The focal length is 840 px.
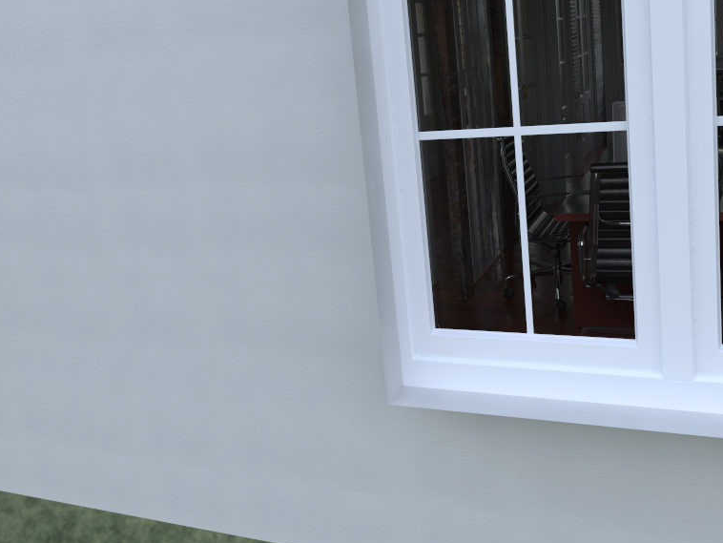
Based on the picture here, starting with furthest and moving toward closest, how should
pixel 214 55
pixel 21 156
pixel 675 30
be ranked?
1. pixel 21 156
2. pixel 214 55
3. pixel 675 30

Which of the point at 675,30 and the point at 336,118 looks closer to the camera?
the point at 675,30

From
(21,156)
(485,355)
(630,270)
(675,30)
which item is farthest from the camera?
(630,270)

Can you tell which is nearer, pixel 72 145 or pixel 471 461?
pixel 471 461

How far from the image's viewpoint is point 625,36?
6.57 ft

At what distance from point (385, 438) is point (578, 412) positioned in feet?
2.33

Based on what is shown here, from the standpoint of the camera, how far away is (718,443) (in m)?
2.33

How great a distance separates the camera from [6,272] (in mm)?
3199

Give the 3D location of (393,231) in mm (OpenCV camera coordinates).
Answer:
(89, -113, 2367)

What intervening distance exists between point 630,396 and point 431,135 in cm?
85

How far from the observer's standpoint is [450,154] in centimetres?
509

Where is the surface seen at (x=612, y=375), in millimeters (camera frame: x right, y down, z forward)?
(646, 264, 2248)

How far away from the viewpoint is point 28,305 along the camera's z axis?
3.20 metres

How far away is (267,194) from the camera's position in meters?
2.65

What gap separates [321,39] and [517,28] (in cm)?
474

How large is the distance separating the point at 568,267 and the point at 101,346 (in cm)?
310

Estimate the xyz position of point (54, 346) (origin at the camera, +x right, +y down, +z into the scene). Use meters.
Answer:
(-1.17, 0.29, 3.20)

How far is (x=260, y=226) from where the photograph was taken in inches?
106

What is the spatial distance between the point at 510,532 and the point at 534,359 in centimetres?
64

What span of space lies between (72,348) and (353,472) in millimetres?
1176

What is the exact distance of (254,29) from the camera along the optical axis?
8.19 feet

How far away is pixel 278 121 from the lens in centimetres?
256

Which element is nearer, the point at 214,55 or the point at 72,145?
the point at 214,55
